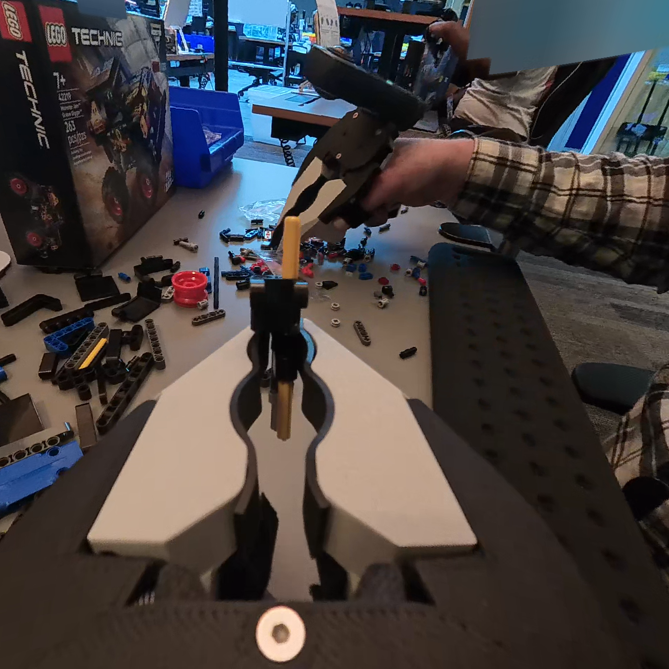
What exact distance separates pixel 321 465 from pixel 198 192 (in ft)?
1.91

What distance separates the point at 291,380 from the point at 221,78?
1.70 meters

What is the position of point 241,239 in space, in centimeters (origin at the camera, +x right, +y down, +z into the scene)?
(-11.2, -10.9, 45.7)

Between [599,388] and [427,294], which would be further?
[599,388]

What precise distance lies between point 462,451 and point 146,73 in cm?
50.5

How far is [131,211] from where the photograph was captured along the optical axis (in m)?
0.41

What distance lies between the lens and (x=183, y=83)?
3.55 metres

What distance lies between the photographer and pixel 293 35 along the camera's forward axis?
5100 millimetres

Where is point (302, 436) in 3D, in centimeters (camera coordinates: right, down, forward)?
(-2.1, 6.6, 24.1)

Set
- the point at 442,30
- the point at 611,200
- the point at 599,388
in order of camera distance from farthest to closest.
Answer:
the point at 442,30 → the point at 599,388 → the point at 611,200

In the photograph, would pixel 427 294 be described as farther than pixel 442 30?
No

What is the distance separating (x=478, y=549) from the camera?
0.210ft

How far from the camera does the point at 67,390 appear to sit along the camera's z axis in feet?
0.77

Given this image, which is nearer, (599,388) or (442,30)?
(599,388)

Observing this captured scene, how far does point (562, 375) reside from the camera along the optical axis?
309 mm

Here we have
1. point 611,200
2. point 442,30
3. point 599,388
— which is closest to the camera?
point 611,200

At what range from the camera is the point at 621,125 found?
3.88 meters

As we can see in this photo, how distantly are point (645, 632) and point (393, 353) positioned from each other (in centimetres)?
20.8

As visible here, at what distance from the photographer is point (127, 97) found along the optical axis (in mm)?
380

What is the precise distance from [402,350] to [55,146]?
1.042 ft

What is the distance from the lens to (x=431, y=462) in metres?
0.08

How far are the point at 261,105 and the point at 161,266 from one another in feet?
5.03

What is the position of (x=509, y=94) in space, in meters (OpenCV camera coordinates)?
(0.649, -0.905, 1.671)
